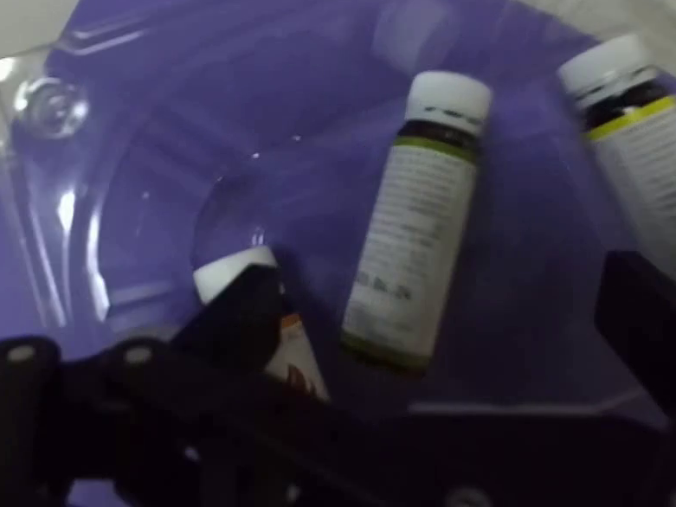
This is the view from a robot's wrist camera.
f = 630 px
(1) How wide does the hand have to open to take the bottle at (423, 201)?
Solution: 24 mm
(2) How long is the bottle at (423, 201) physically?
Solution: 79 mm
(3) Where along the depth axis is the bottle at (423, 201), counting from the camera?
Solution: 163 mm
